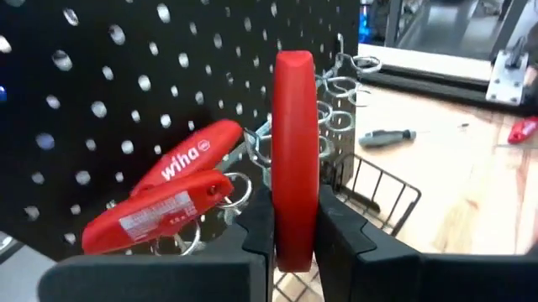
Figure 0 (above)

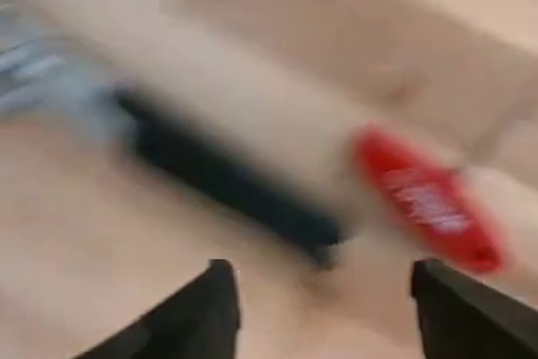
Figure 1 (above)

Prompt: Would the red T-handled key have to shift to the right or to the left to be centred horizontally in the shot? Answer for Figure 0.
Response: right

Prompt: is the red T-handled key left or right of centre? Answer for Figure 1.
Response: right

